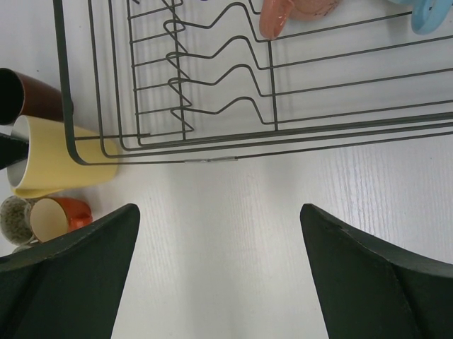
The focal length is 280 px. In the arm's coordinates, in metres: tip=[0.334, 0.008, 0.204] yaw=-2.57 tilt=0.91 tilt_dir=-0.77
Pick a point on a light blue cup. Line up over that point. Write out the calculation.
Light blue cup: at (432, 14)
Where the gripper would land: (264, 189)
Gap right in the image ≈ 0.145 m
Gap up in the image ≈ 0.152 m
Image right, in the arm's axes = (cos(yaw), sin(yaw)) = (cos(-2.57), sin(-2.57)) = (-0.841, -0.541)
Image up, in the arm's axes = (-sin(yaw), cos(yaw)) = (0.541, -0.841)
Move = gap right × image right + gap up × image up = 0.145 × (-0.841, -0.541) + 0.152 × (0.541, -0.841) = (-0.040, -0.206) m
Target = tip + move = (0.334, 0.008) + (-0.040, -0.206) = (0.294, -0.198) m
Length of the move = √((-0.040)² + (-0.206)²) = 0.210 m
Lined up before moving (within 0.02 m)? 0.210 ≥ 0.02, so no
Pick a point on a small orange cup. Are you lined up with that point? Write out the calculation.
Small orange cup: at (60, 215)
Where the gripper would land: (264, 189)
Gap right in the image ≈ -0.252 m
Gap up in the image ≈ -0.038 m
Image right, in the arm's axes = (cos(yaw), sin(yaw)) = (cos(-2.57), sin(-2.57)) = (-0.841, -0.541)
Image up, in the arm's axes = (-sin(yaw), cos(yaw)) = (0.541, -0.841)
Move = gap right × image right + gap up × image up = -0.252 × (-0.841, -0.541) + (-0.038) × (0.541, -0.841) = (0.191, 0.168) m
Target = tip + move = (0.334, 0.008) + (0.191, 0.168) = (0.525, 0.176) m
Length of the move = √(0.191² + 0.168²) = 0.254 m
Lined up (within 0.02 m)? 0.254 ≥ 0.02, so no
